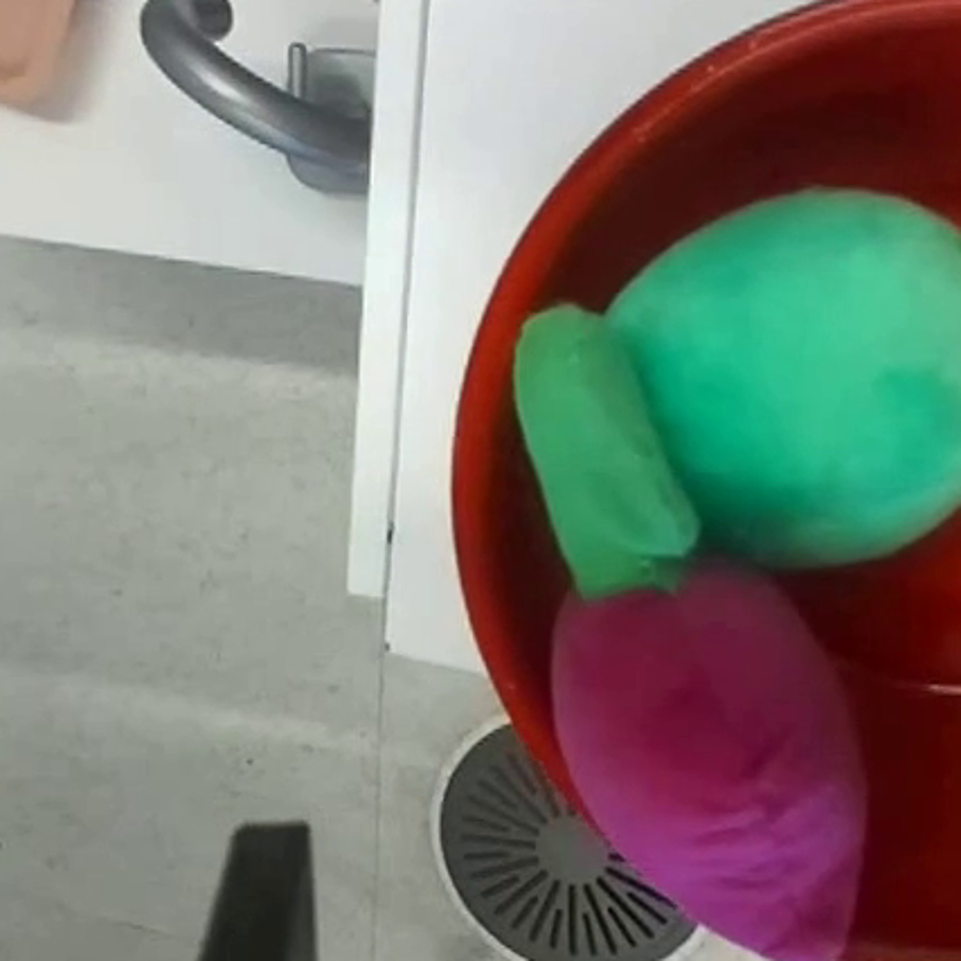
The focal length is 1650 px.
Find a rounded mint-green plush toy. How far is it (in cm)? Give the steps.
Location: (820, 338)
Edge pixels: (761, 203), (905, 543)
Apparent size = √((905 - 761)² + (543 - 203)²) = 369 px
Real size ≈ 5.8 cm
Depth = focal length × real size / apparent size = 1650 × 5.8 / 369 = 25.9 cm
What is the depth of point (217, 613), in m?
1.388
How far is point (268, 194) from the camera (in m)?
0.744
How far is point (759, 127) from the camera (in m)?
0.262
